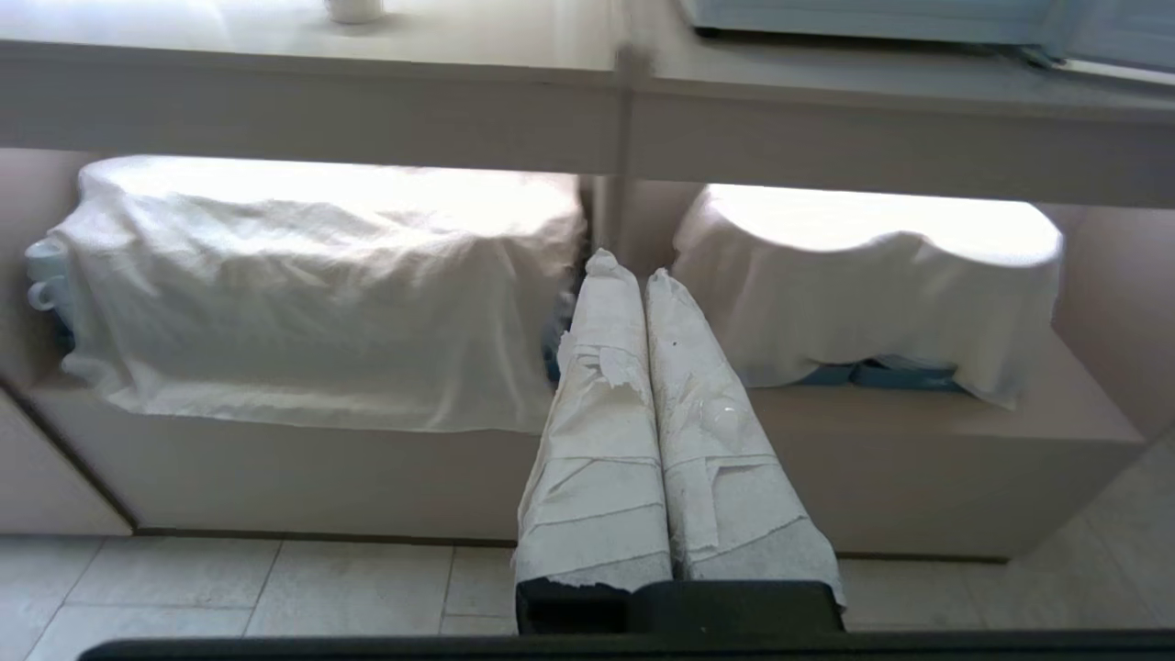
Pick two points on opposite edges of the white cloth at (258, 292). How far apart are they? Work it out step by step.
Real size ≈ 67.9 cm
Endpoints: (70, 284), (552, 305)
Size in pixels = √((552 − 70)² + (305 − 284)²) = 482 px
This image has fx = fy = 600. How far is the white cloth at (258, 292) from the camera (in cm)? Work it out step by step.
Depth = focal length × real size ÷ size in pixels = 600 × 67.9 ÷ 482 = 84.5 cm
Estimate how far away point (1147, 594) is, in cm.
116.2
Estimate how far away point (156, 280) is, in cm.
84.7
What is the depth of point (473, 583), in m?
1.105
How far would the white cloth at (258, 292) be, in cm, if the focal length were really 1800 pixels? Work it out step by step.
Depth = focal length × real size ÷ size in pixels = 1800 × 67.9 ÷ 482 = 253.6 cm
